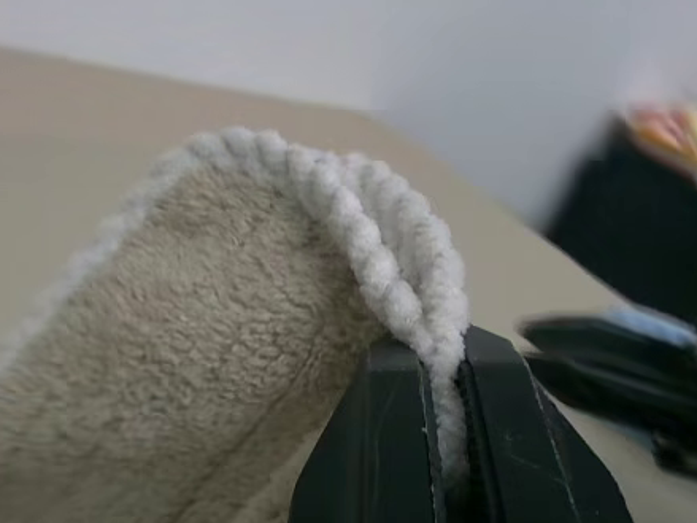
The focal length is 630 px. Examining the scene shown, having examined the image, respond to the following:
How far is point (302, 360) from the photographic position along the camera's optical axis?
0.103m

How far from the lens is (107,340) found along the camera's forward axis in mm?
108

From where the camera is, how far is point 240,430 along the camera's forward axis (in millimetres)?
104

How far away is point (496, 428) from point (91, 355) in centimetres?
7.3

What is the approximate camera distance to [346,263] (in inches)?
3.96

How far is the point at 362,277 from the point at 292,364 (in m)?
0.023

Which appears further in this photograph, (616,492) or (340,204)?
(340,204)

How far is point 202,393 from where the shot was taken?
0.343 feet

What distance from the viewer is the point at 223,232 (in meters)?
0.109

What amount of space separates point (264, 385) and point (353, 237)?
0.030 metres

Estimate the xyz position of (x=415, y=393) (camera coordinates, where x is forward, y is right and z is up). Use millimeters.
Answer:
(71, 8, -15)

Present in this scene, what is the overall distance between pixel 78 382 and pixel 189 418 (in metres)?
0.021

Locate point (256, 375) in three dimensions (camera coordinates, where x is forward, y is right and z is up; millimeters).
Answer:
(104, -15, -19)

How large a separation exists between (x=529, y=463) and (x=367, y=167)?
0.059 meters

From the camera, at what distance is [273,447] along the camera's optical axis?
102 millimetres

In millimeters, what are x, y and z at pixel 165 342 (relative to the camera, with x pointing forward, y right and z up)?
(106, -31, -14)

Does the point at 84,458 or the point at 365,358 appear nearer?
the point at 365,358

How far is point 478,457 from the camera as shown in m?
0.065

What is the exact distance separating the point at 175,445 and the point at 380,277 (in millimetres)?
47

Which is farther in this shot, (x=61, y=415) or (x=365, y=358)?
(x=61, y=415)

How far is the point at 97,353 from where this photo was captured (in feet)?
0.353
